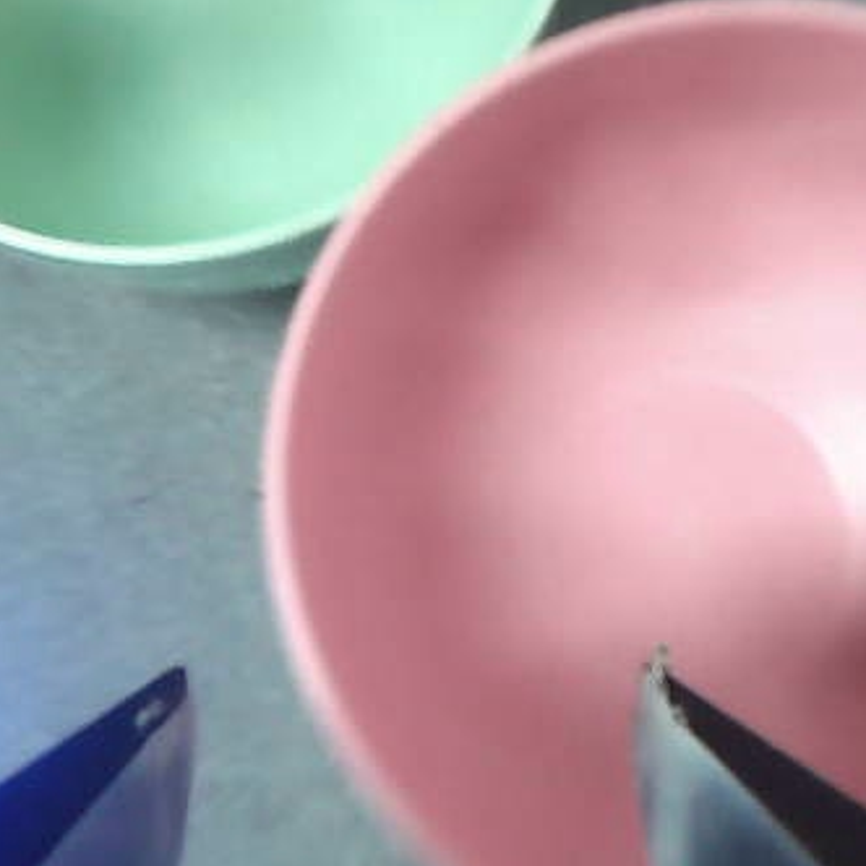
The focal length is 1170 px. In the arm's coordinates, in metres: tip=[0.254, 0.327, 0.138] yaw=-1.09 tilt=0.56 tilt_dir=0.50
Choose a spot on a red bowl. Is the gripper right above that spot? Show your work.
Red bowl: pixel (747, 478)
Spot straight below the gripper: (415, 697)
Offset right in the image ≈ 0.067 m
Offset up in the image ≈ 0.046 m
Image right, in the arm's axes = (cos(yaw), sin(yaw)) = (cos(-1.09), sin(-1.09)) = (0.462, -0.887)
Image up, in the arm's axes = (-sin(yaw), cos(yaw)) = (0.887, 0.462)
Move = offset right × image right + offset up × image up = 0.067 × (0.462, -0.887) + 0.046 × (0.887, 0.462) = (0.072, -0.038) m
Goal = tip + move = (0.254, 0.327) + (0.072, -0.038) = (0.326, 0.289) m
Distance to move = √(0.072² + (-0.038)²) = 0.081 m
Lined up (within 0.02 m)? 0.081 ≥ 0.02, so no
